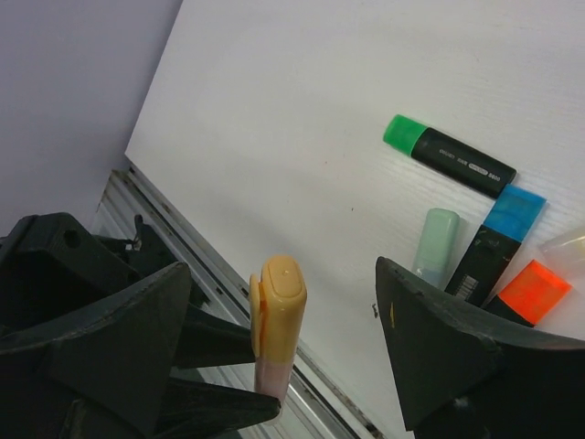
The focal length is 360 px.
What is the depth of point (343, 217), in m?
0.340
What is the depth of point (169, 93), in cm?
59.4
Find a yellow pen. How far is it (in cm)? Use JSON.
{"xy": [279, 296], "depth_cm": 12.5}
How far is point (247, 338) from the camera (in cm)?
18.1
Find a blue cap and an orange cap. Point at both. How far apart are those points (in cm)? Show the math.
Blue cap: at (516, 208), depth ~ 23.9 cm
Orange cap: at (537, 288), depth ~ 22.3 cm
Offset across the image ~ 5.1 cm
Depth offset = 23.9 - 22.3 = 1.6 cm
Straight-line distance = sqrt(offset across the image**2 + depth offset**2) = sqrt(5.1**2 + 1.6**2) = 5.3 cm
